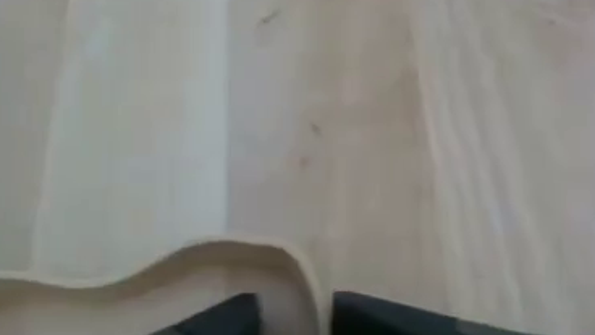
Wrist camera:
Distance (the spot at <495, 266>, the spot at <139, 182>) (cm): 7.8
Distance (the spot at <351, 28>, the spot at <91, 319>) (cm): 9.1
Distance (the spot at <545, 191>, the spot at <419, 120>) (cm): 3.0
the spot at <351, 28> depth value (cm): 13.5
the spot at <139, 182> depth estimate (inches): 4.6
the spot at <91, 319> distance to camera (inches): 4.0
